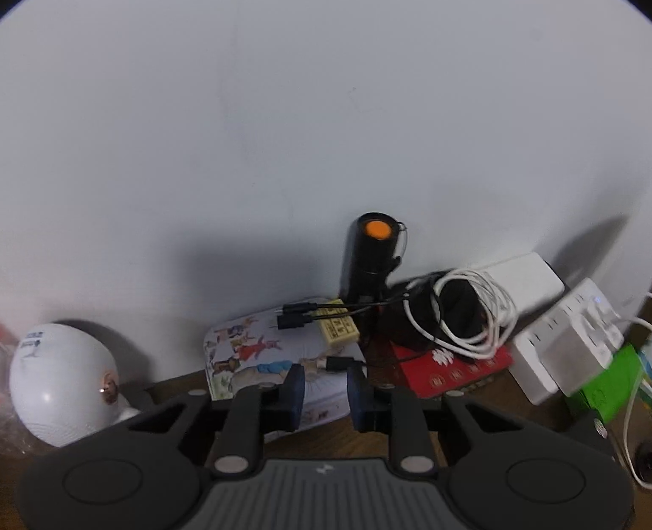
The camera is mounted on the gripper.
(1) Check which of pixel (449, 373) and pixel (569, 299) is farther from the camera.
Solution: Pixel (569, 299).
(2) Check which of pixel (369, 31) and pixel (283, 238) is farther from the camera.
Solution: Pixel (283, 238).
(3) Check which of pixel (450, 236) and pixel (117, 240) is farther from the camera.
Solution: Pixel (450, 236).
(4) How much distance separates the camera from pixel (335, 128), in millimetres?
Solution: 148 millimetres.
(5) Not the pixel distance, the real one: how far is pixel (369, 31) from pixel (450, 236), in millimetres?
Solution: 181 millimetres.
(6) Pixel (117, 240) and pixel (569, 299): distance, in millimetres?
Solution: 423 millimetres.
(7) How much distance lies between pixel (283, 238) and pixel (335, 128), point to point, in millimetres?
Solution: 74 millimetres.
